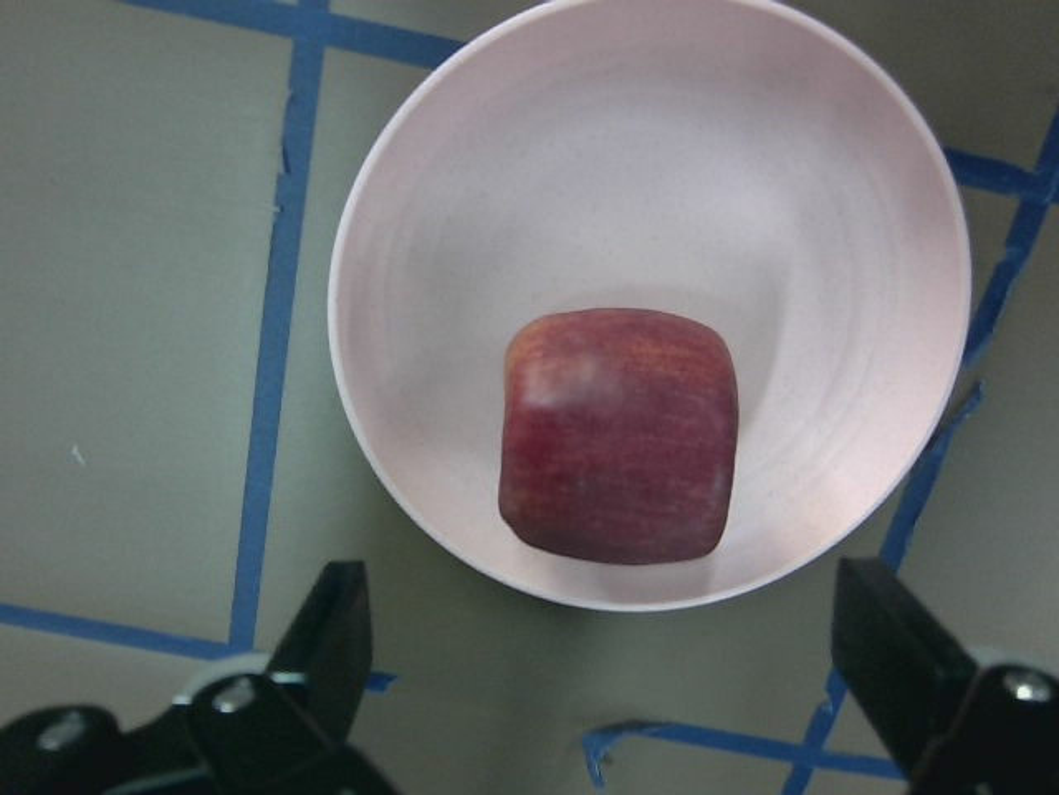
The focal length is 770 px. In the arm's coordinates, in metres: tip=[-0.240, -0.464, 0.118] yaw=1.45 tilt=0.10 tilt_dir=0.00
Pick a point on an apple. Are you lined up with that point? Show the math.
Apple: at (619, 396)
Where the gripper would land: (589, 496)
Offset right in the image: about 0.008 m
Offset up in the image: about 0.025 m
Image right, in the arm's axes = (cos(yaw), sin(yaw)) = (cos(1.45), sin(1.45)) = (0.121, 0.993)
Image up, in the arm's axes = (-sin(yaw), cos(yaw)) = (-0.993, 0.121)
Move = offset right * image right + offset up * image up = 0.008 * (0.121, 0.993) + 0.025 * (-0.993, 0.121) = (-0.024, 0.011) m
Goal = tip + move = (-0.240, -0.464) + (-0.024, 0.011) = (-0.264, -0.453) m
Length of the move = sqrt((-0.024)^2 + 0.011^2) = 0.026 m
Lined up (within 0.02 m)? 0.026 >= 0.02, so no
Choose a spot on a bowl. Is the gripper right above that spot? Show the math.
Bowl: at (707, 161)
Where the gripper would land: (589, 496)
Offset right in the image: about 0.040 m
Offset up in the image: about 0.081 m
Image right, in the arm's axes = (cos(yaw), sin(yaw)) = (cos(1.45), sin(1.45)) = (0.121, 0.993)
Image up, in the arm's axes = (-sin(yaw), cos(yaw)) = (-0.993, 0.121)
Move = offset right * image right + offset up * image up = 0.040 * (0.121, 0.993) + 0.081 * (-0.993, 0.121) = (-0.076, 0.050) m
Goal = tip + move = (-0.240, -0.464) + (-0.076, 0.050) = (-0.316, -0.414) m
Length of the move = sqrt((-0.076)^2 + 0.050^2) = 0.091 m
Lined up (within 0.02 m)? 0.091 >= 0.02, so no
